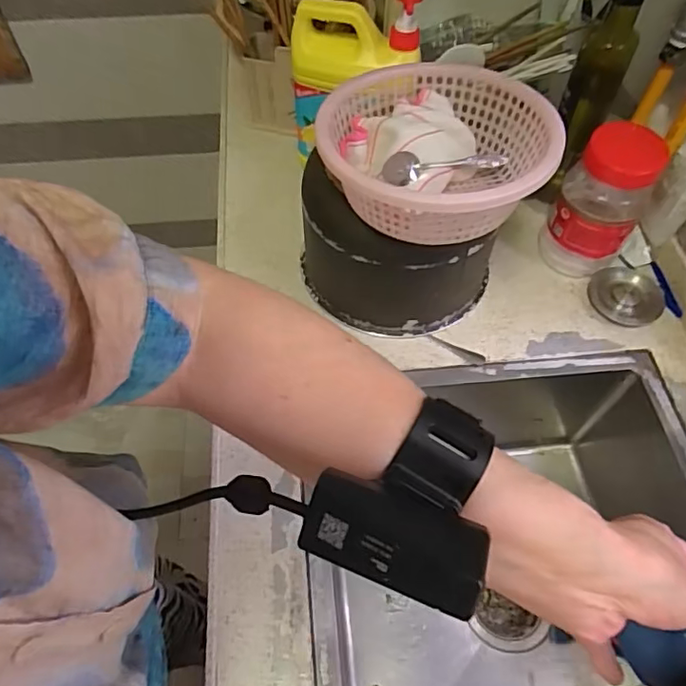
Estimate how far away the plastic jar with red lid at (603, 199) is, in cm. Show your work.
Endpoints: (639, 124), (565, 275)
Actual size ≈ 19.0 cm
Size in pixels = √((639 - 565)² + (275 - 124)²) = 168 px
Focal length ≈ 560 px
Distance = focal length × actual size / size in pixels = 560 × 19.0 / 168 = 63.3 cm
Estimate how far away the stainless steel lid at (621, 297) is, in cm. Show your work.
Endpoints: (587, 296), (664, 296)
Actual size ≈ 9.0 cm
Size in pixels = 664 - 587 = 77 px
Distance = focal length × actual size / size in pixels = 560 × 9.0 / 77 = 65.5 cm
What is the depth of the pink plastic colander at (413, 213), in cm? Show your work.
Endpoints: (315, 143), (565, 143)
Actual size ≈ 22.2 cm
Size in pixels = 565 - 315 = 250 px
Distance = focal length × actual size / size in pixels = 560 × 22.2 / 250 = 49.7 cm
